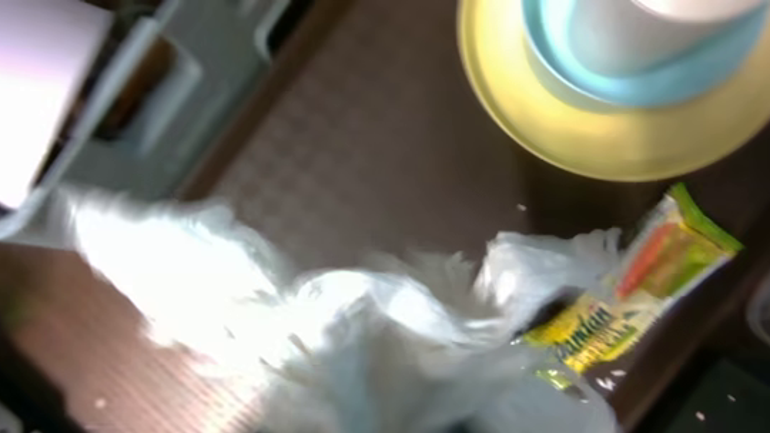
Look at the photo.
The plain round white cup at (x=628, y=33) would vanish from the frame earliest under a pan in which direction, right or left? left
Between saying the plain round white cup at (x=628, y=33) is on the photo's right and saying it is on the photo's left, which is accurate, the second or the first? the first
